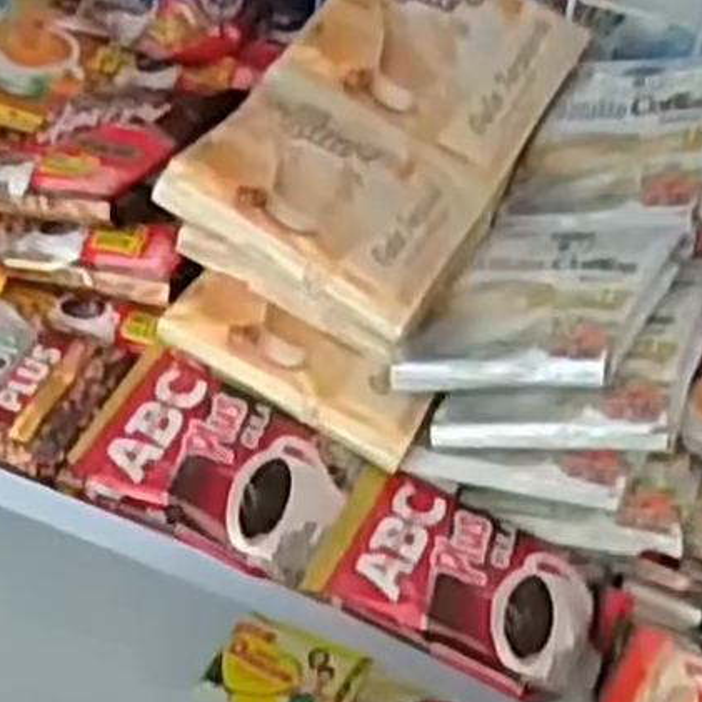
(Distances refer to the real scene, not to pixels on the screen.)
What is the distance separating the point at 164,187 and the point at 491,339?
0.140 meters

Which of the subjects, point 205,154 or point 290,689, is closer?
point 205,154

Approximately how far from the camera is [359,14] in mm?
576

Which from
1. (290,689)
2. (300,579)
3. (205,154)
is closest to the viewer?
(300,579)

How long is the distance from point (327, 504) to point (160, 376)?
8.8 centimetres

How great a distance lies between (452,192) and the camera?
54.9 cm

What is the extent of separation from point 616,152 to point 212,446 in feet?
0.722

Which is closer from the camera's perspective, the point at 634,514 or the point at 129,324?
the point at 634,514

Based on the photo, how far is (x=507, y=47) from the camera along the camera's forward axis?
0.587m

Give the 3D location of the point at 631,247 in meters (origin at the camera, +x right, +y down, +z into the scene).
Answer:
(0.108, -0.039, 0.506)

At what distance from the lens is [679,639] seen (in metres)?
0.441

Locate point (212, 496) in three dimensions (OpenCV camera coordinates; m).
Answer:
(-0.052, 0.055, 0.467)

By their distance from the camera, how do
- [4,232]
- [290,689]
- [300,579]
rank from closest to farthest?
[300,579] → [4,232] → [290,689]

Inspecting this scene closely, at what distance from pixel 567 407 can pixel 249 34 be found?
26.1 centimetres

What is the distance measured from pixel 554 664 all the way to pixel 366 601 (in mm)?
69

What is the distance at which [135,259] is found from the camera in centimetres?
52.3

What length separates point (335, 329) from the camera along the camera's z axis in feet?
1.672

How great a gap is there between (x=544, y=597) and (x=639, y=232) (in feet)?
0.499

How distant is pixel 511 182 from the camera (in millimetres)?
578

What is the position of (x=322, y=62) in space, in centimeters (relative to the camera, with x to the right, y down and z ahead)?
(-1.4, -12.6, 56.4)

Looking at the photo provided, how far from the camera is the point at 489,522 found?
486mm

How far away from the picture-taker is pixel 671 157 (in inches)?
21.15

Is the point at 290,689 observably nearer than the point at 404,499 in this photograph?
No
